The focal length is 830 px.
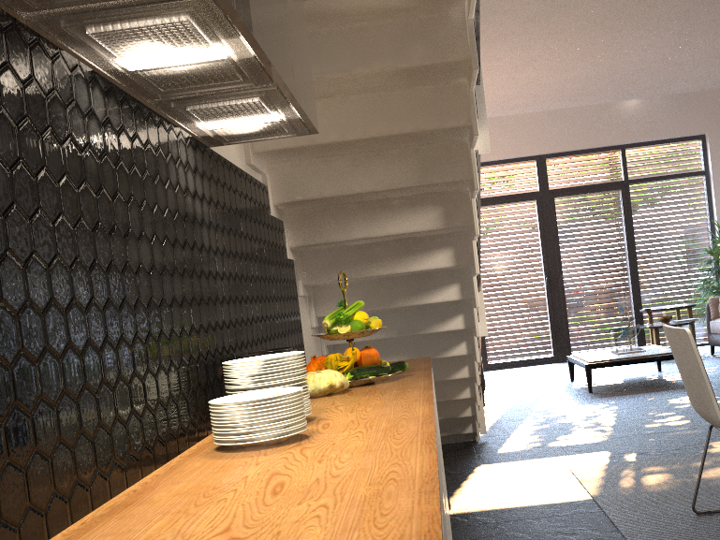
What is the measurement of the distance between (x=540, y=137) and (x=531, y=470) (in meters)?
7.22

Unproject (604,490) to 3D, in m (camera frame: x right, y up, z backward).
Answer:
(1.33, -1.20, -4.38)

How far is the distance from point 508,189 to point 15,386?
10.8 meters

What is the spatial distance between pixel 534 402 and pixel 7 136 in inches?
282

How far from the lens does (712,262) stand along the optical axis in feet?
33.9

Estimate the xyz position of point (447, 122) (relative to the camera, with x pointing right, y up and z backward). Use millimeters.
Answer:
(336, 567, -3226)

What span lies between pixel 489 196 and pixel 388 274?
783 centimetres

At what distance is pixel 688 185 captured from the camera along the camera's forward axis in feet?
37.6

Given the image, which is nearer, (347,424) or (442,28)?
(347,424)

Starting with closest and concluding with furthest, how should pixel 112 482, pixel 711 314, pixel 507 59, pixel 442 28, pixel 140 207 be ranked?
pixel 112 482 → pixel 140 207 → pixel 442 28 → pixel 507 59 → pixel 711 314

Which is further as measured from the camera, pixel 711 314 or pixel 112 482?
pixel 711 314

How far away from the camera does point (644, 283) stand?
37.6ft

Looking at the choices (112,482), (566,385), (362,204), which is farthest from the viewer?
(566,385)

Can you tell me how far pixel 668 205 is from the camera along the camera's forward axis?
11.5 meters

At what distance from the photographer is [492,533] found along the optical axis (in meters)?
3.89

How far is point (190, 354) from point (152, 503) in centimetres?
72

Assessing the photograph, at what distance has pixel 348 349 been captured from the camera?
9.78 ft

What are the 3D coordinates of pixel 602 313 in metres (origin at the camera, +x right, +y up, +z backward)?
(3.41, -0.62, -11.51)

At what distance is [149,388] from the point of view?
1.78m

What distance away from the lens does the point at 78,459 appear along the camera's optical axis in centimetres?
139

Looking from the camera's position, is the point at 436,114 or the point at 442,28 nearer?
the point at 442,28

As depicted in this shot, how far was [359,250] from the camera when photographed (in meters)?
4.13

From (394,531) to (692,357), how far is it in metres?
2.71
